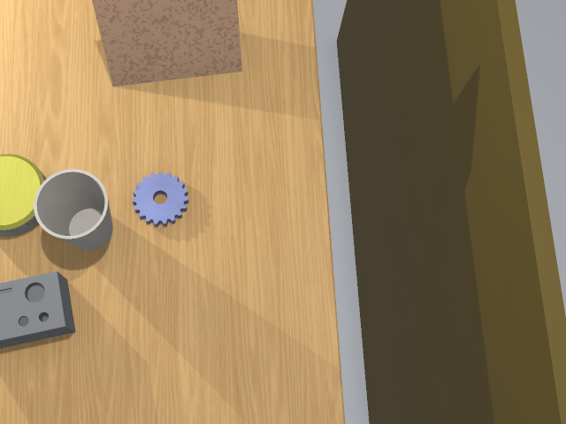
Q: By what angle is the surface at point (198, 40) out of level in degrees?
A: 65
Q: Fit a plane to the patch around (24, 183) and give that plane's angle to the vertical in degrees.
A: 90
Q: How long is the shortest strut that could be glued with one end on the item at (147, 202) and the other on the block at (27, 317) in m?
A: 0.101
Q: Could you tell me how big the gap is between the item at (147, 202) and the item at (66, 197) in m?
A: 0.026
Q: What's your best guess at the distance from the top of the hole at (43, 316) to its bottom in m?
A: 0.015
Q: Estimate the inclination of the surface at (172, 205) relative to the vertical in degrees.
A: 90
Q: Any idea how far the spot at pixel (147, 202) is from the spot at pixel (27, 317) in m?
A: 0.173
